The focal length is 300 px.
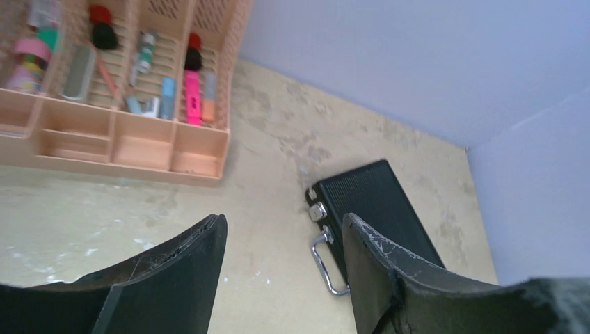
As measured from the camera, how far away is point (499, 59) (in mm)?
653

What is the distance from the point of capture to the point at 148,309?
71 mm

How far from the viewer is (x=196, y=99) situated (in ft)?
1.837

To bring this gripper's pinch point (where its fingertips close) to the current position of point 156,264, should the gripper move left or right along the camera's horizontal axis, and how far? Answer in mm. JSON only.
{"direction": "left", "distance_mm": 32}

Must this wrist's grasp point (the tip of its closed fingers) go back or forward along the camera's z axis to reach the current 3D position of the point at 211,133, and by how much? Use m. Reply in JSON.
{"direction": "forward", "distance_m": 0.326}

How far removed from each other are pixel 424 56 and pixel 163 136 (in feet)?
1.835

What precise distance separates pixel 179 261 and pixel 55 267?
1.372 feet

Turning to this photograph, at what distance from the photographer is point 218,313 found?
445 millimetres

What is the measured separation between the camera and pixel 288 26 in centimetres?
60.2

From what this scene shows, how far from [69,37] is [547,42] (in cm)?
87.9

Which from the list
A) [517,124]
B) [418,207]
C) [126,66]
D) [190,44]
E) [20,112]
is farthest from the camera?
[517,124]

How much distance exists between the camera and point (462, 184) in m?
0.860

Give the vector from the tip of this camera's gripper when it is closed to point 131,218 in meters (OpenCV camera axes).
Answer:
(-0.244, 0.047, 0.296)

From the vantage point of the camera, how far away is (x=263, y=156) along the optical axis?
0.594 meters

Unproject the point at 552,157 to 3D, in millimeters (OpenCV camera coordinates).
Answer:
(644, -31, 754)

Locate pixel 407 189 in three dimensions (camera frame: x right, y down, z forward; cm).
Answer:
(26.9, 4.9, 74.5)

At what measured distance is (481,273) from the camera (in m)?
0.740

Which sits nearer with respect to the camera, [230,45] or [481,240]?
[230,45]

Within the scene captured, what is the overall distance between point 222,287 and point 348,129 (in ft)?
1.526

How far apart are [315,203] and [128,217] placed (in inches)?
12.23

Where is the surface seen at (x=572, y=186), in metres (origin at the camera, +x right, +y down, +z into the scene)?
(0.644, 0.038, 0.696)

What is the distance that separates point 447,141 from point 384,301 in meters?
0.952

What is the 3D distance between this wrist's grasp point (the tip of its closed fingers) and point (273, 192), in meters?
0.427

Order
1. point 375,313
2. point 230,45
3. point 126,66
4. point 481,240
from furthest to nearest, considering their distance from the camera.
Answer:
point 481,240 → point 230,45 → point 126,66 → point 375,313

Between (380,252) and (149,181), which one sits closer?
(380,252)

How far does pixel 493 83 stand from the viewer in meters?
0.714

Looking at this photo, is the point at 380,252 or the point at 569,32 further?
the point at 569,32
